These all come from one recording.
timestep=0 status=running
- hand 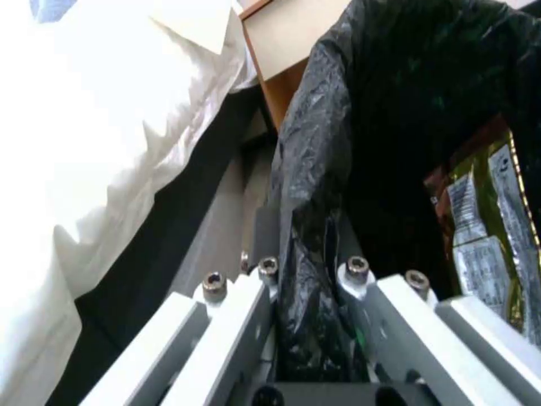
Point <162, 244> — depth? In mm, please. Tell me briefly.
Maybe 501 mm.
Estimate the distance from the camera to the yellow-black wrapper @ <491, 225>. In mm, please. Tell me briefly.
I'd estimate 185 mm.
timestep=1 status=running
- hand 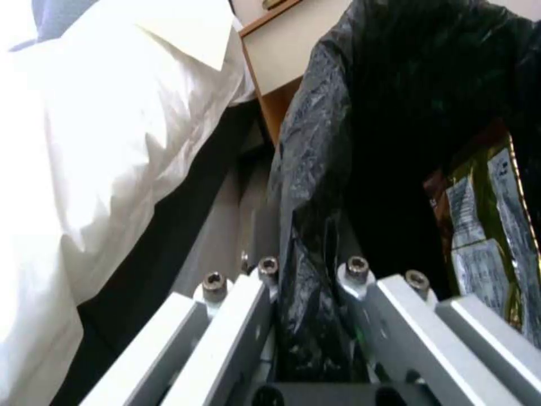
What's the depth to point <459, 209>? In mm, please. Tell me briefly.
About 205 mm.
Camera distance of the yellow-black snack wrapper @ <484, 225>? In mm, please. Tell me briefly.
189 mm or so.
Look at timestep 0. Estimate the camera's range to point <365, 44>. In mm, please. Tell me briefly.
That's 136 mm.
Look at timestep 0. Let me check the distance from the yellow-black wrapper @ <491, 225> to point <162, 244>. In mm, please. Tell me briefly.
Around 471 mm, point to point.
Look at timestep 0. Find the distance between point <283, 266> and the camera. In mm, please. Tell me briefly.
Depth: 92 mm.
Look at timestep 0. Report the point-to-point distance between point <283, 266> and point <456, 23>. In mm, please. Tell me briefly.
Best guess: 145 mm.
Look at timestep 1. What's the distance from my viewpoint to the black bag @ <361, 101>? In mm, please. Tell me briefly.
Depth: 160 mm.
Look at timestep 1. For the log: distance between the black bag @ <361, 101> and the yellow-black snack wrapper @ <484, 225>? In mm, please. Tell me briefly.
It comes to 115 mm.
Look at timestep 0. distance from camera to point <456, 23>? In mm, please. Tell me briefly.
It's about 150 mm away.
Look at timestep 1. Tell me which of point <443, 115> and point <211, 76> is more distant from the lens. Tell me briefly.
Point <211, 76> is more distant.
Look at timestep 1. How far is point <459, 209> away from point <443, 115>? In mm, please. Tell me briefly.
Roughly 59 mm in a straight line.
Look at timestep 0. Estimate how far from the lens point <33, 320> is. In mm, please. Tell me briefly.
243 mm.
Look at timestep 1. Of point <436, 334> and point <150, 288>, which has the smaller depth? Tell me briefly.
Should be point <436, 334>.
